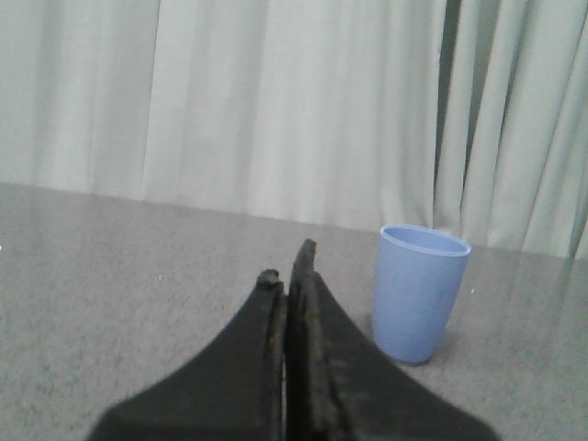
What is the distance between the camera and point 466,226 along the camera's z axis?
0.835 m

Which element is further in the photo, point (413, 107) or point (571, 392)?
point (413, 107)

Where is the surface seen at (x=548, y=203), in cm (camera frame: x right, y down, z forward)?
(46.4, 0.6, 83.0)

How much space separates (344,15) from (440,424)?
775 mm

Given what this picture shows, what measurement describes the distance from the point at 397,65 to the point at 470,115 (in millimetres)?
162

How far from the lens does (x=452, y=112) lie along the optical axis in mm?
779

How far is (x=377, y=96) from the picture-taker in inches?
30.33

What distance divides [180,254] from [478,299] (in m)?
0.383

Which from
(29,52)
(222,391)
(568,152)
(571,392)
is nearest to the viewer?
(222,391)

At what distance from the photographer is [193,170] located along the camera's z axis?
79.1 cm

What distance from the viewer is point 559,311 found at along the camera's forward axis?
573 millimetres

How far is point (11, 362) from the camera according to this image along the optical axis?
321mm

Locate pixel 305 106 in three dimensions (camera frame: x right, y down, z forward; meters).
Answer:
(0.018, -0.163, 0.782)

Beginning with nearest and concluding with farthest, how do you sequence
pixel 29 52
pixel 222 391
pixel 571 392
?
pixel 222 391 < pixel 571 392 < pixel 29 52

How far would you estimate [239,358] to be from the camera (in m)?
0.075

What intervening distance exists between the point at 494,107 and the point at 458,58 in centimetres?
11.0

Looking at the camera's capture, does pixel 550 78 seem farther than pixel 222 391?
Yes

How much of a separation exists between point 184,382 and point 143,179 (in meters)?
0.766

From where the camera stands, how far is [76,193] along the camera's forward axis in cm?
79.1

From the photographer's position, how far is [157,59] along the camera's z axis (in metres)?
0.742

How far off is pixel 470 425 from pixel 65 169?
83.6cm

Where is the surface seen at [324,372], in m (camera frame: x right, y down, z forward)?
(0.005, 0.028, 0.074)

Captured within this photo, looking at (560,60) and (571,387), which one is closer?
(571,387)
